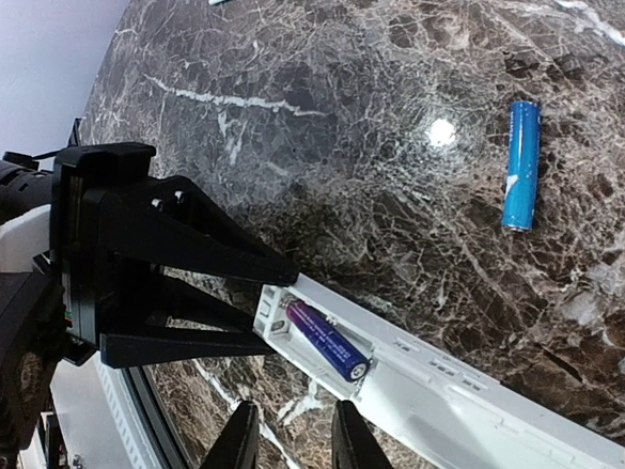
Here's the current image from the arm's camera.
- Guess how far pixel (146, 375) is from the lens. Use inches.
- Approx. 10.8 in.
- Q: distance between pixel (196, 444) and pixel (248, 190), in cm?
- Approx. 18.1 cm.
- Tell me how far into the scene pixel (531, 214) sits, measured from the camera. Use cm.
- Approx. 10.1 cm.
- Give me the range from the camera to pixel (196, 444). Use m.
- Approx. 0.221 m.
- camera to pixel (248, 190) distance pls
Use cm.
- Approx. 20.2 cm.
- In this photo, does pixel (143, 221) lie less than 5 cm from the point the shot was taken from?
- No.
